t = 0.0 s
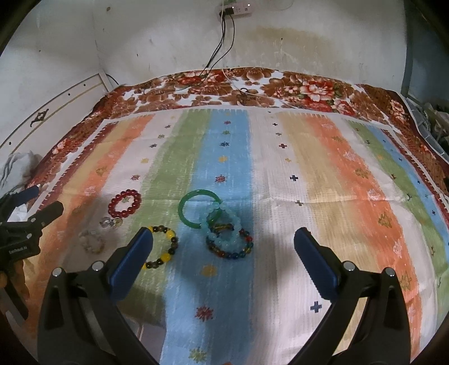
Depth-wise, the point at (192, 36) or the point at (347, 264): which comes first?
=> I'd say the point at (347, 264).
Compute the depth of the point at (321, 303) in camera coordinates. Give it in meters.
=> Maybe 0.154m.
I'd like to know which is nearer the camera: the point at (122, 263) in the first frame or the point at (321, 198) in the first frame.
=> Pretty sure it's the point at (122, 263) in the first frame.
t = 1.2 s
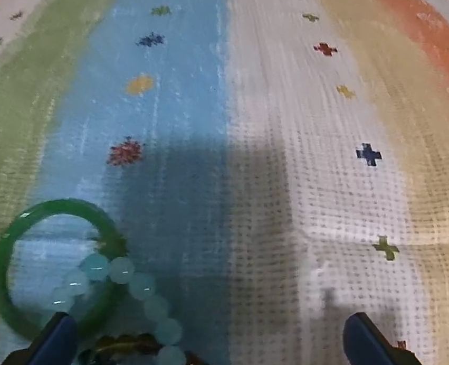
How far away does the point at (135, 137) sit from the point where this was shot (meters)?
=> Roughly 0.187m from the viewpoint.
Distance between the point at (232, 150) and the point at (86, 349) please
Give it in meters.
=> Close to 0.127m.
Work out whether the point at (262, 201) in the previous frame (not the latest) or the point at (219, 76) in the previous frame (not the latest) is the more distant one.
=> The point at (219, 76) in the previous frame (not the latest).
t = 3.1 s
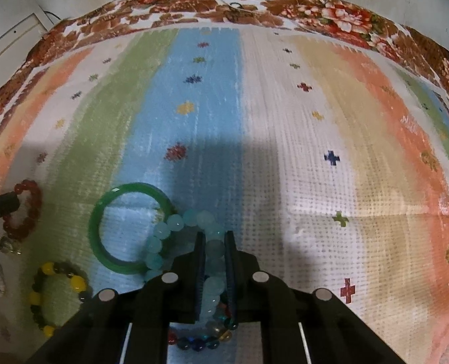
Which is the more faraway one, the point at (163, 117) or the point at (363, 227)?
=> The farther one is the point at (163, 117).
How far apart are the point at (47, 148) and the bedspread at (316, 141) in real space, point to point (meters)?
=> Somewhere around 0.322m.
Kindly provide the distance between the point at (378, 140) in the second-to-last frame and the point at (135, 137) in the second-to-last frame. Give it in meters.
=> Around 0.151m.
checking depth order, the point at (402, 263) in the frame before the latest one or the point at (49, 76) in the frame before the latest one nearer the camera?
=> Looks like the point at (402, 263) in the frame before the latest one.
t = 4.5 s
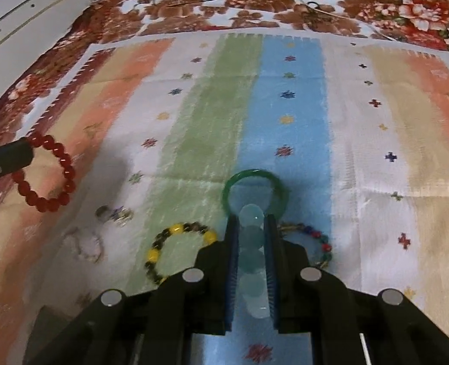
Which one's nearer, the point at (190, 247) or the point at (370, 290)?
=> The point at (370, 290) sits closer.
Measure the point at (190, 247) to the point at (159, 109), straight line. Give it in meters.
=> Close to 0.248m.
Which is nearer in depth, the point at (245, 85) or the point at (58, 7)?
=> The point at (245, 85) is nearer.
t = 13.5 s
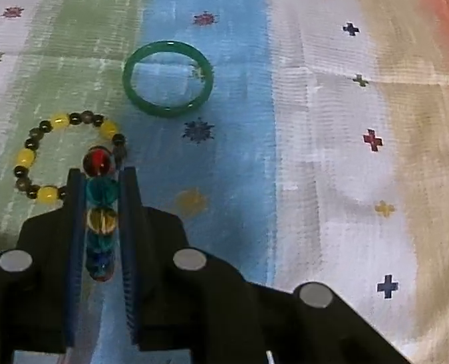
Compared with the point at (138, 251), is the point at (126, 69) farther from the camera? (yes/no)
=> Yes.
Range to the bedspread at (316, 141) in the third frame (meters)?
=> Roughly 0.183m from the viewpoint.
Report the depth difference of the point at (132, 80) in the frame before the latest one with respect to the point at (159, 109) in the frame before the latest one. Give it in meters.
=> 0.077m behind.
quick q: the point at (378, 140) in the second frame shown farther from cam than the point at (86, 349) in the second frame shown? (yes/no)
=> Yes.
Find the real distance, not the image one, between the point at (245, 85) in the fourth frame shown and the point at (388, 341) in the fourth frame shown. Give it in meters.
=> roughly 0.428m
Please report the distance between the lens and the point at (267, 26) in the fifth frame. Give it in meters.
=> It's 0.356m away.
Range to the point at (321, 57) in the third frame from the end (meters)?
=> About 0.284m from the camera.
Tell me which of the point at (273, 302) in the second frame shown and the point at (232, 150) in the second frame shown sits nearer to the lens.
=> That's the point at (273, 302) in the second frame shown.
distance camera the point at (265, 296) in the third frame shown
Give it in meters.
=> Its depth is about 0.068m.
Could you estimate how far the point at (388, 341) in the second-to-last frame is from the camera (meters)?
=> Estimated at 0.050m.
